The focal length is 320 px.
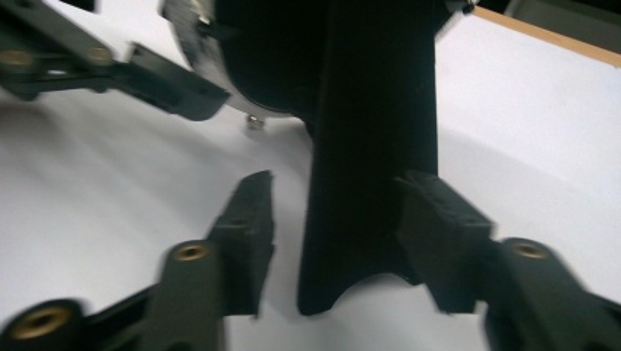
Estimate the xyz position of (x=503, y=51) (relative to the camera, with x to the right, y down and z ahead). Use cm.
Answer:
(18.9, -12.1, 31.0)

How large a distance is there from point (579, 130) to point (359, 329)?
0.238 metres

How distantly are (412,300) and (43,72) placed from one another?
0.177 m

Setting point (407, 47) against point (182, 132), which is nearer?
point (407, 47)

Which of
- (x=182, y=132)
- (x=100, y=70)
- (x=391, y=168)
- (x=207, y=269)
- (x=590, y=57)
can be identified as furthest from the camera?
(x=590, y=57)

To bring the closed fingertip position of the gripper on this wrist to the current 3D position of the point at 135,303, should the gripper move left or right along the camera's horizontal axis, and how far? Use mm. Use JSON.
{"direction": "left", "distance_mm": 42}

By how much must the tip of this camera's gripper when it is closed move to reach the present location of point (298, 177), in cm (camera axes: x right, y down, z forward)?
(-1.6, -0.5, 6.7)

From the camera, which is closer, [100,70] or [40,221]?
[100,70]

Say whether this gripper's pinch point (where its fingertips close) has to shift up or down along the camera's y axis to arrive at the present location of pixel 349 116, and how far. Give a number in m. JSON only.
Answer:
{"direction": "up", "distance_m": 0.028}

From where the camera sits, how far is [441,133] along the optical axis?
22.0cm

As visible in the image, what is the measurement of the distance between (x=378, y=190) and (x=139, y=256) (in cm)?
10.9

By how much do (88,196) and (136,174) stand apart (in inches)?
0.95

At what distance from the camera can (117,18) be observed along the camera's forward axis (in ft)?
0.894

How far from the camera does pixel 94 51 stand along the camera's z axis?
4.89 inches

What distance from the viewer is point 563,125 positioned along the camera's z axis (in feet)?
0.803

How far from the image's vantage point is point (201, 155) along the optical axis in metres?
0.182

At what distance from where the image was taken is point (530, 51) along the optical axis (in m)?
0.318

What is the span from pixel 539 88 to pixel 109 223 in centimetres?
33.4

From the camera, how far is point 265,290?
0.138 metres

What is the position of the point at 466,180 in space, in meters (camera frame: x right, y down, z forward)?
(0.096, 0.003, 0.195)

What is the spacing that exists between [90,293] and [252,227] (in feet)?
0.344

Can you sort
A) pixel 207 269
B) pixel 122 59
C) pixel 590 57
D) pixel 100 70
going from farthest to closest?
pixel 590 57 → pixel 122 59 → pixel 100 70 → pixel 207 269

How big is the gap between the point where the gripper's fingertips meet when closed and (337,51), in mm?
50

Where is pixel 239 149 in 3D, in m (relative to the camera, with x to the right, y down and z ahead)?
(-0.042, -0.015, 0.188)

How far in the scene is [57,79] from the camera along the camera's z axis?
0.404ft

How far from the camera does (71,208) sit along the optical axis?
0.152 metres

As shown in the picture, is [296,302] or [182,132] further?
[182,132]
